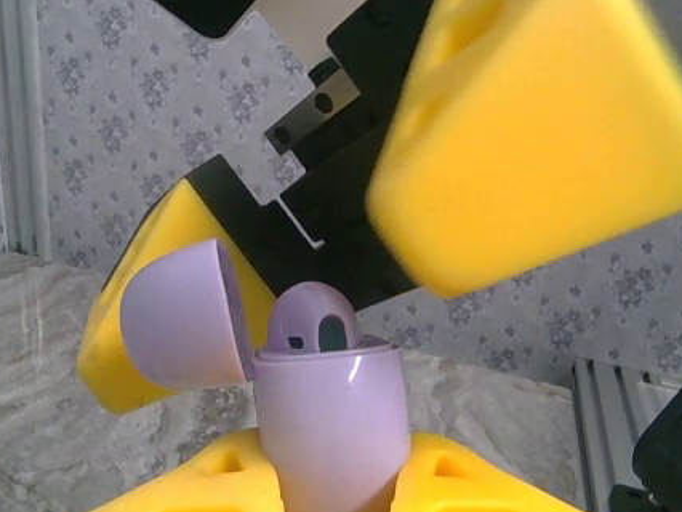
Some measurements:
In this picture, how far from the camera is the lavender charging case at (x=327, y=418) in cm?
Approximately 7.8 cm.
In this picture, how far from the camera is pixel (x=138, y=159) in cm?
Approximately 80.6 cm.
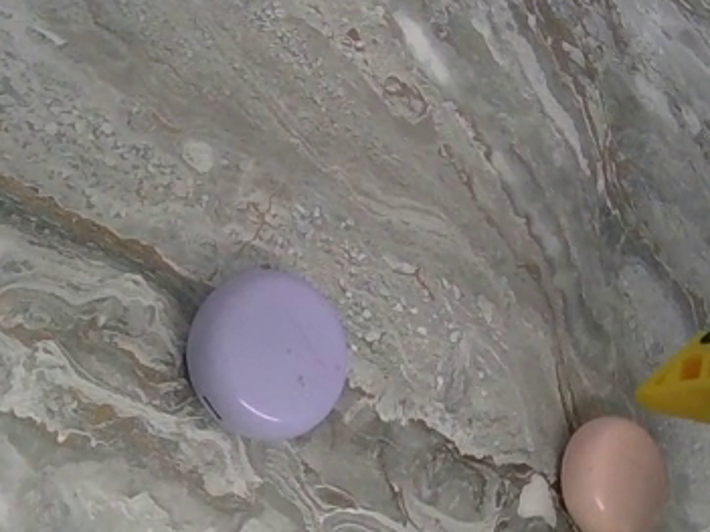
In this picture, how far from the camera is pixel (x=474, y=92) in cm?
Approximately 32.9 cm.
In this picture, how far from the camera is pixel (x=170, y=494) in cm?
Approximately 21.3 cm.
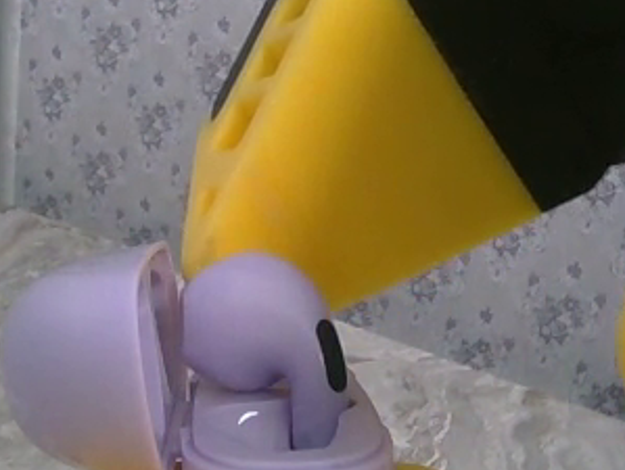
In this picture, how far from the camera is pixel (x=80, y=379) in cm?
Approximately 7.0 cm.
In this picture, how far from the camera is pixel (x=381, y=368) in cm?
Approximately 65.6 cm.
